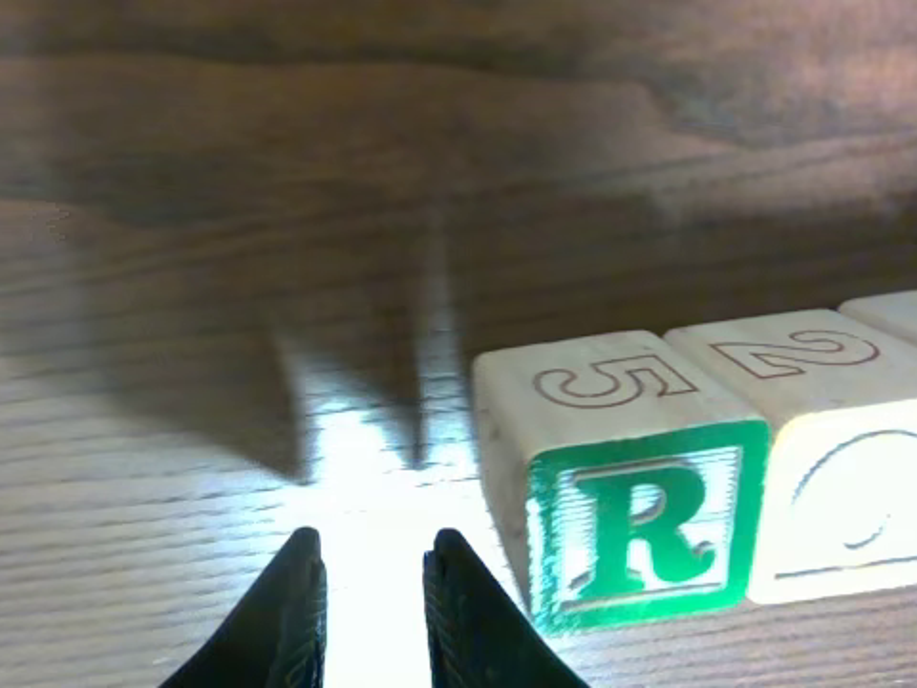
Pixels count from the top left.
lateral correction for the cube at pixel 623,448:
Right by 3.1 centimeters
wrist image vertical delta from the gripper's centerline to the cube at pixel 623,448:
Up by 2.9 centimeters
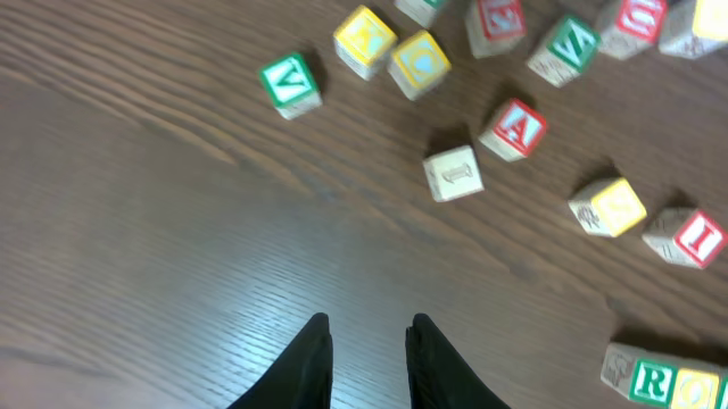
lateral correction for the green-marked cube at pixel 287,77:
Left by 5.3 centimeters
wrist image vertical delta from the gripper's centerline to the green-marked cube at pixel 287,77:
Up by 4.0 centimeters
